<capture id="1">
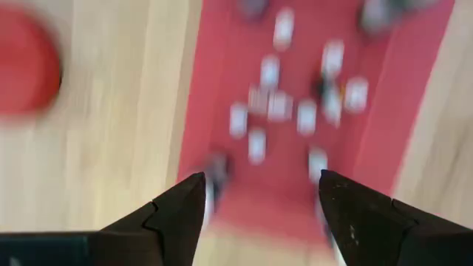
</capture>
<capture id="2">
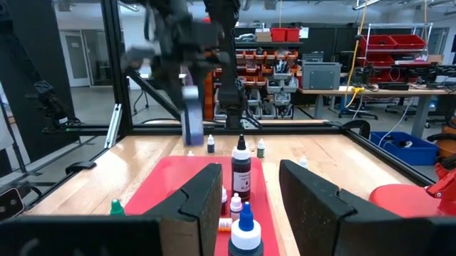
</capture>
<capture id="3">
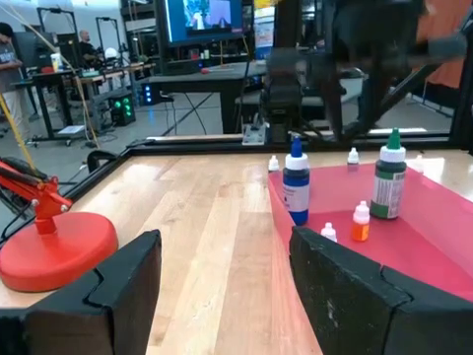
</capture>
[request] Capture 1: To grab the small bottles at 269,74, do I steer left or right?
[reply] right
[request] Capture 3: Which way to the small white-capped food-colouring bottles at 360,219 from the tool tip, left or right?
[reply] right
